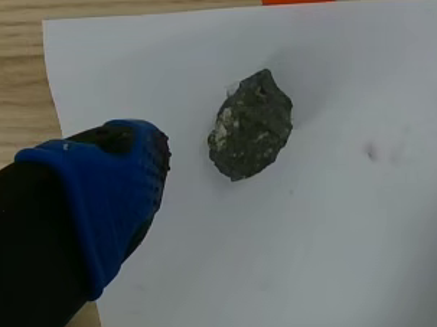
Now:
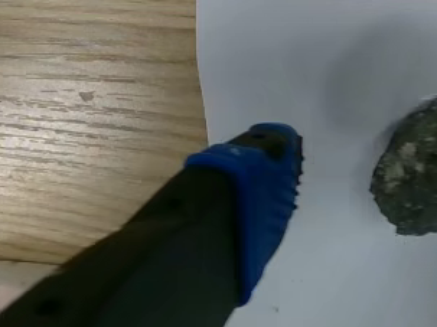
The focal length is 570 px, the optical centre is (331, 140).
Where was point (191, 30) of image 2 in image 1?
[40, 56]
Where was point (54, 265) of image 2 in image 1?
out of view
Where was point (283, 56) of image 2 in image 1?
[115, 67]
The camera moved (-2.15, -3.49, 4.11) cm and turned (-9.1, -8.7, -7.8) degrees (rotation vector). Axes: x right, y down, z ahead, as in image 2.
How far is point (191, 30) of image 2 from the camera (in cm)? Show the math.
In image 1: (40, 56)
Lens distortion: small
Corrected for the turn = (40, 56) rotated by (9.1, 8.7, 7.8) degrees = (152, -64)
Parallax in y = -64 - 30 = -94 px
Pixels from centre = -64 - 140 = -204 px
Depth = (focal length × move down - pixels from centre × move ahead) / parallax = (570 × (-3.49) - (-204) × 4.11) / (-94) = (-1989.3 - (-838.44)) / (-94) = -1150.86 / (-94) = 12.2 cm
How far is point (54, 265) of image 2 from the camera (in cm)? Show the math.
In image 1: out of view, so can't triangulate
Depth by eye ≈ 15.5 cm
